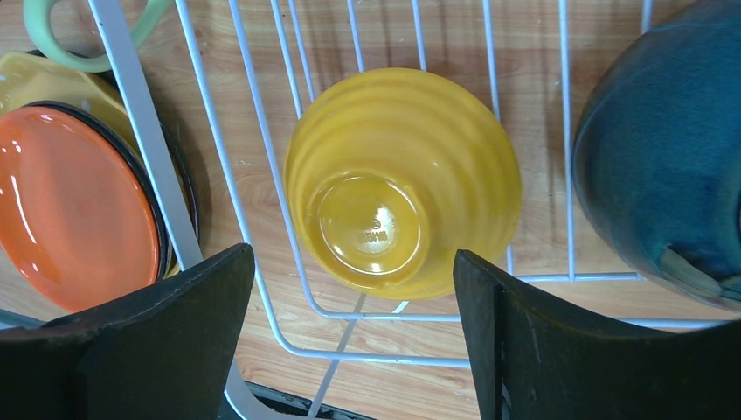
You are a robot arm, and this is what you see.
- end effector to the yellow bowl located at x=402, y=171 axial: 2.4 cm
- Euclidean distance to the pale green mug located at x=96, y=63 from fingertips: 16.2 cm
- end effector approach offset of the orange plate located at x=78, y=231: 7.8 cm
